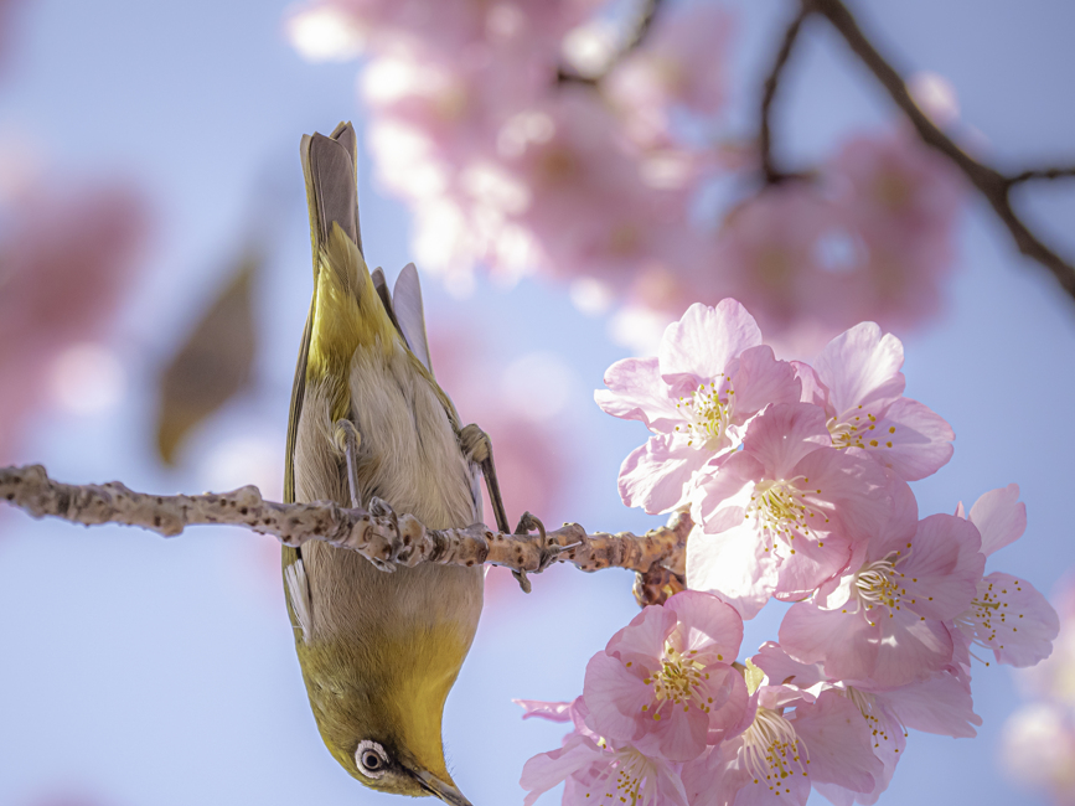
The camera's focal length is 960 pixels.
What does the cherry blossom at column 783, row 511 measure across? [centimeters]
Best guess: 2.7 cm.

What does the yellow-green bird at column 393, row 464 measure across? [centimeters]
Best guess: 4.0 cm.

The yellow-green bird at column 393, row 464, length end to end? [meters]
Looks like 0.129 m.

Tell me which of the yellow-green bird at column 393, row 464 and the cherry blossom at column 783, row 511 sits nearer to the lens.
The cherry blossom is closer.

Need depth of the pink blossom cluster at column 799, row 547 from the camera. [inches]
I'd say 5.4 in.

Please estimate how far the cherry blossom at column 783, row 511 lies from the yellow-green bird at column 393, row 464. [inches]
I'd say 2.8 in.

